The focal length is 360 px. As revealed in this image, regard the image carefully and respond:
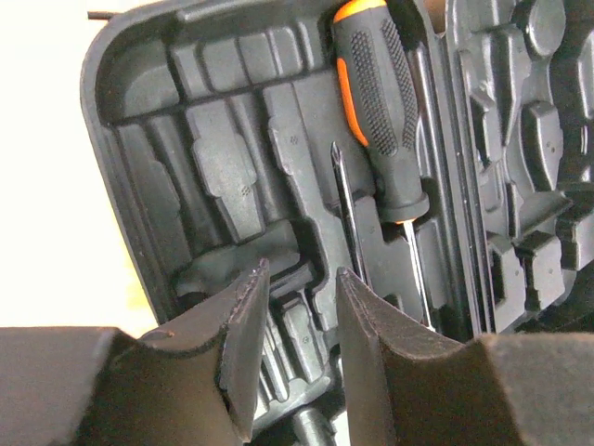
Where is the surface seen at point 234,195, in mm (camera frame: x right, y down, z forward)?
(-25, -11, 134)

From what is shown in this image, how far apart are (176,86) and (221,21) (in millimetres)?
27

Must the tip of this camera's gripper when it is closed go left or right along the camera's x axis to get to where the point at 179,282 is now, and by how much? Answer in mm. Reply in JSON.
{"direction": "left", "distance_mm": 44}

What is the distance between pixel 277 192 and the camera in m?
0.146

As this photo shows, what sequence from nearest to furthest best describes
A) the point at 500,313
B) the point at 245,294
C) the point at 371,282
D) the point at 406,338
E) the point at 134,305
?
the point at 406,338, the point at 245,294, the point at 134,305, the point at 371,282, the point at 500,313

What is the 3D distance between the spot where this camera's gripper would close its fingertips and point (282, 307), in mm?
17

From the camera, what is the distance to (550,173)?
23.4 cm

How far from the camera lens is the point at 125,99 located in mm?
119

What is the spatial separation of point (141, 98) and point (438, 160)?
13.0cm

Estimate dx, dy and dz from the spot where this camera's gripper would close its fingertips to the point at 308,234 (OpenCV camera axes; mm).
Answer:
(3, -15, 5)

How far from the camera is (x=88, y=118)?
0.341ft

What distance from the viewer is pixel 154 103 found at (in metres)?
0.124

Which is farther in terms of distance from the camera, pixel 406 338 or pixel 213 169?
pixel 213 169

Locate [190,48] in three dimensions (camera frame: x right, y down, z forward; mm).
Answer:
(-39, -62, 126)

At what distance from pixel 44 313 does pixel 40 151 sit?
0.059 m

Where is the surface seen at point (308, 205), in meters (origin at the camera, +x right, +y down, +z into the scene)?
(0.002, -0.008, 0.150)

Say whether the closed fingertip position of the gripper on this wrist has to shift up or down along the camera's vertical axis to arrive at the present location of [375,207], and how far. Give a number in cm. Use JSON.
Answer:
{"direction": "up", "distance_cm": 2.7}

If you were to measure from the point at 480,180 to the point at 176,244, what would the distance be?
16.5 centimetres

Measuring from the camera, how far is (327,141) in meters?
0.154

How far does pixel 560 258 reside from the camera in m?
0.263

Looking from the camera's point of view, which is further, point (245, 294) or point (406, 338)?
point (245, 294)

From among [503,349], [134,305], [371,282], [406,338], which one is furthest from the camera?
[371,282]

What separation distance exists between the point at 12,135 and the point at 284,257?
0.348 ft

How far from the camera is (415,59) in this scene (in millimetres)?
157

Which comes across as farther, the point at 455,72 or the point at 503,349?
the point at 455,72

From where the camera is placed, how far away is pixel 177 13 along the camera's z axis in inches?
4.31

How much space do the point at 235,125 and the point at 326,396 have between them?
0.135 meters
